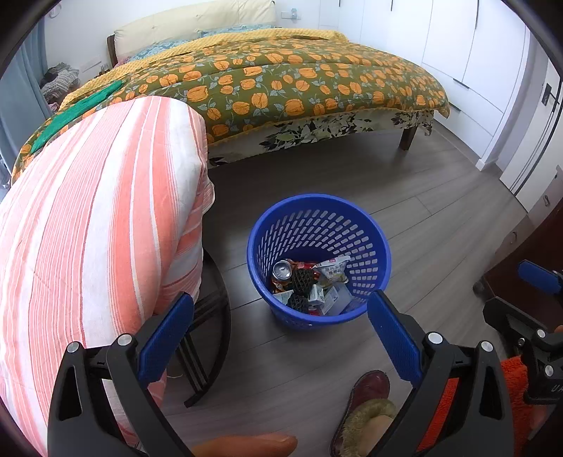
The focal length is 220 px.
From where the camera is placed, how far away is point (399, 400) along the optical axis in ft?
1.30

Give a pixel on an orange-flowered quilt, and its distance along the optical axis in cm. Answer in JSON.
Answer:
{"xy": [299, 77], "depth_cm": 46.1}

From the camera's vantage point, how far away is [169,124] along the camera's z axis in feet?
0.66

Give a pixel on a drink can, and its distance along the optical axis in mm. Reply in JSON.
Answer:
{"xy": [283, 270], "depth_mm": 539}

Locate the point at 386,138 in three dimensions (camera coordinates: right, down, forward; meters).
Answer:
(0.624, -0.574, 1.073)

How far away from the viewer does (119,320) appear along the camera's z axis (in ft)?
0.28

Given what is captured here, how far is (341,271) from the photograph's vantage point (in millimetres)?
492

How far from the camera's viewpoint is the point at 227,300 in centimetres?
55.8

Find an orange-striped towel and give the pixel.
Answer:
[94,225]

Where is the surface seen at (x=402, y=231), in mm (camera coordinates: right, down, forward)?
(442, -13, 697)

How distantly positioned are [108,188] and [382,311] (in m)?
0.22

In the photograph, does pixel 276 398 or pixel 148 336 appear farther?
pixel 276 398

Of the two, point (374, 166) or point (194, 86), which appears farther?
point (374, 166)

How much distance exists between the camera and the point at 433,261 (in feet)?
2.05

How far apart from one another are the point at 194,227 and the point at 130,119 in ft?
0.71

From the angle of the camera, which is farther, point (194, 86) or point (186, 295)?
point (194, 86)

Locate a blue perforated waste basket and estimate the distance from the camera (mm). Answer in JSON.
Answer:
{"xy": [373, 246], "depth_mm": 403}

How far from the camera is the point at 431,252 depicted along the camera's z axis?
0.65m

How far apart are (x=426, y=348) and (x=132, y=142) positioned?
0.980 feet

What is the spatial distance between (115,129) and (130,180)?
0.18 meters

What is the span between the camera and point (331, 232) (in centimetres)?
49.9
